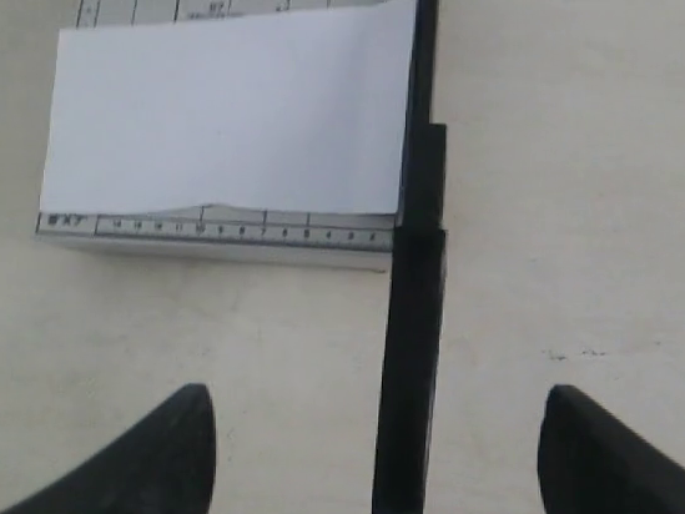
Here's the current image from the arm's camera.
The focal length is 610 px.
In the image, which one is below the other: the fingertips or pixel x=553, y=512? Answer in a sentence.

Pixel x=553, y=512 appears below the fingertips in the image.

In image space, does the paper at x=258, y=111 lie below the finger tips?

No.

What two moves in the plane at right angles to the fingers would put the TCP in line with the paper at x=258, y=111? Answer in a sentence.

In its own frame, the gripper should go toward the paper by 5.5 centimeters to the left and 4.0 centimeters up.

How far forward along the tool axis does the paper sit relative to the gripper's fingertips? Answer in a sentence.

The approach depth from the fingertips to the paper is about 19.5 centimeters.

